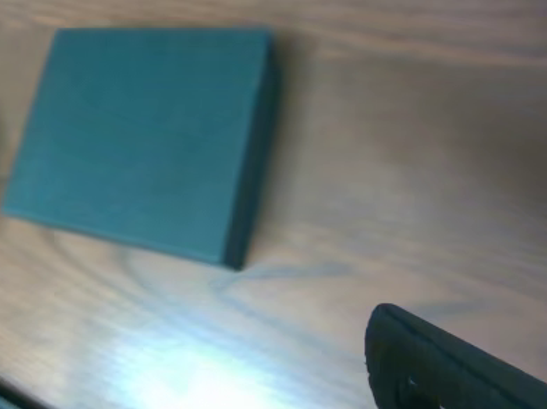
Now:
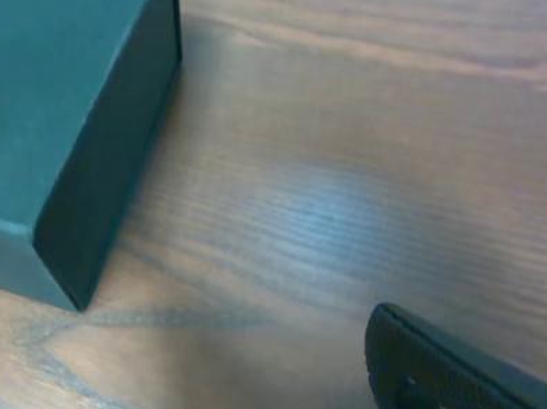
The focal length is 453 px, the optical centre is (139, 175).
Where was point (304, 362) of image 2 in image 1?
[373, 292]
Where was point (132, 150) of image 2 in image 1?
[256, 170]
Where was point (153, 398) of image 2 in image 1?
[288, 315]
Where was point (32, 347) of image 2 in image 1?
[217, 291]
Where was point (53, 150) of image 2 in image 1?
[221, 212]
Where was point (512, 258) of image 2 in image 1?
[518, 221]
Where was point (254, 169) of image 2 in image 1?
[339, 167]
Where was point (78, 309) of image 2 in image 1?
[237, 270]
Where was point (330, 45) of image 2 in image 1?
[397, 49]
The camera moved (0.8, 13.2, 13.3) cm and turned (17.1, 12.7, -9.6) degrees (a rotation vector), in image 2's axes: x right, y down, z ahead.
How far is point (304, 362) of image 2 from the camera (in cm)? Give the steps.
Same point in image 1: (373, 292)
Lens distortion: small
Corrected for the turn = (373, 292) rotated by (-17.1, -12.7, 9.6) degrees = (245, 469)
Parallax in y = 469 - 362 = 107 px
Pixels from centre = 469 - 175 = 294 px
Depth = (focal length * move down - pixels from centre * move ahead) / parallax = (453 * 13.2 - 294 * 13.3) / 107 = (5979.6 - 3910.2) / 107 = 2069.4 / 107 = 19.3 cm
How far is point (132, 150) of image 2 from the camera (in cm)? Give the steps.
Same point in image 1: (256, 170)
Lens distortion: small
Corrected for the turn = (256, 170) rotated by (-17.1, -12.7, 9.6) degrees = (143, 319)
Parallax in y = 319 - 150 = 169 px
Pixels from centre = 319 - 175 = 144 px
Depth = (focal length * move down - pixels from centre * move ahead) / parallax = (453 * 13.2 - 144 * 13.3) / 169 = (5979.6 - 1915.2) / 169 = 4064.4 / 169 = 24.0 cm
